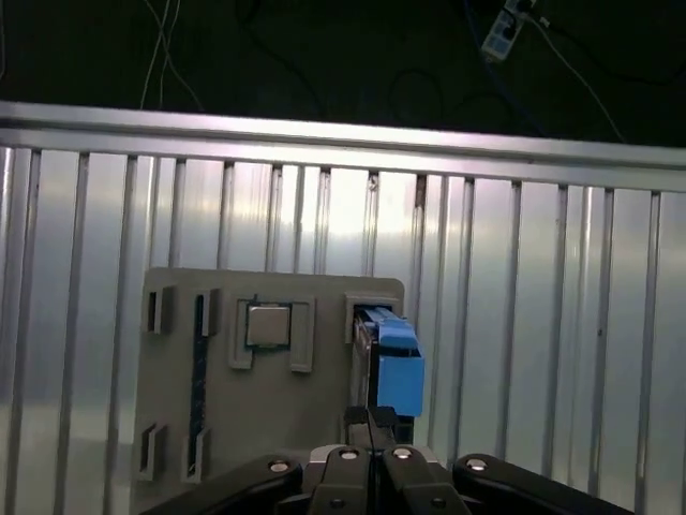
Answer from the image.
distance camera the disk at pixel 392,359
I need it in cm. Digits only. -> 19.2
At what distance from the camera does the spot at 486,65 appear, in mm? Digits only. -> 1197
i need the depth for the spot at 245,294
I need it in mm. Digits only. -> 333
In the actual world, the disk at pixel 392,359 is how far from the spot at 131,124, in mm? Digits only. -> 297
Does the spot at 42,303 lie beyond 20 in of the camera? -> No.
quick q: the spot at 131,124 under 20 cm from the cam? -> No.
